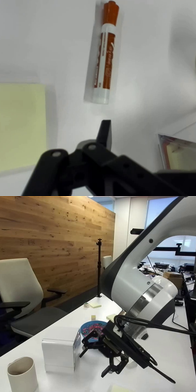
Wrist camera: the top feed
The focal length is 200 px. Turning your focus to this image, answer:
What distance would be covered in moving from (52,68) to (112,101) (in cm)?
8.0

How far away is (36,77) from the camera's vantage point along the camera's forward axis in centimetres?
20.8

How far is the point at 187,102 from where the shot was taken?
31.3 centimetres

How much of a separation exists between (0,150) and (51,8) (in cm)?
14.2

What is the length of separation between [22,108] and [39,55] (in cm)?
5.4

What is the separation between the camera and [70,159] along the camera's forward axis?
11.4 centimetres

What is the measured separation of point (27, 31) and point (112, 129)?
0.14 meters

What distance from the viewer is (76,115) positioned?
0.23 metres

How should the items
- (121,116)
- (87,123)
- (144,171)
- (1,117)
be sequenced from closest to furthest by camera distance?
1. (144,171)
2. (1,117)
3. (87,123)
4. (121,116)

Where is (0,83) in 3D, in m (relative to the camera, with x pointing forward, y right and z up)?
(0.188, -0.083, 0.012)

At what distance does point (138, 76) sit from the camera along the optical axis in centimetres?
26.6

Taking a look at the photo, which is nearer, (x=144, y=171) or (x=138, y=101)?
(x=144, y=171)

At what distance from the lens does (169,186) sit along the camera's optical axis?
2.88 inches

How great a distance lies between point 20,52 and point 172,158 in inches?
8.83

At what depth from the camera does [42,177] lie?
0.309 feet

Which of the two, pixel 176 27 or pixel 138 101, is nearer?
pixel 138 101

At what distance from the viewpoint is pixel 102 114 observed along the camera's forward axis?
243mm

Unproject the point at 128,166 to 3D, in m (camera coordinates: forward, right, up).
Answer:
(0.090, 0.014, -0.031)

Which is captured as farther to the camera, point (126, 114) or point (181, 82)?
point (181, 82)

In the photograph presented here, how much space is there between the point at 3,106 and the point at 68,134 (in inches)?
2.75

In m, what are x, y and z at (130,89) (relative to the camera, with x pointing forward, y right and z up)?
(0.260, 0.042, 0.011)

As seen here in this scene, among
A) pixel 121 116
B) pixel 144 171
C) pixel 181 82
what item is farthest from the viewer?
pixel 181 82

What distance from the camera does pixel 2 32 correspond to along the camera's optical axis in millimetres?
194
